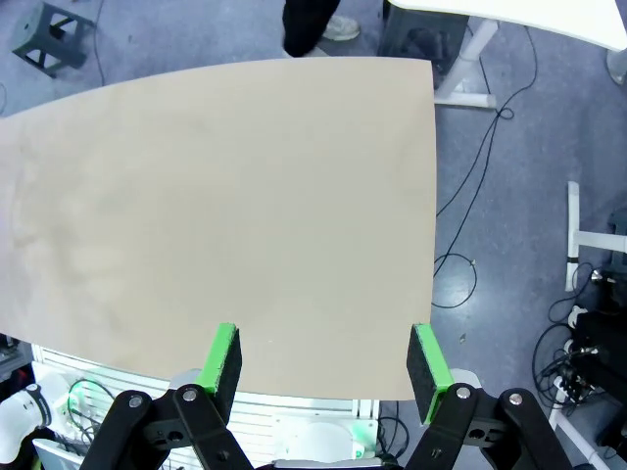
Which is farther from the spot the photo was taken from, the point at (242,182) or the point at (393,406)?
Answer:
It would be the point at (393,406).
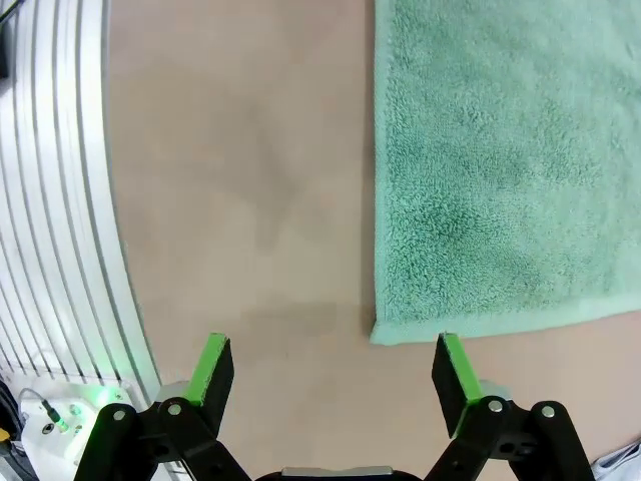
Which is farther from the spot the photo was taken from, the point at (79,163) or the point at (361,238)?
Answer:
It would be the point at (79,163).
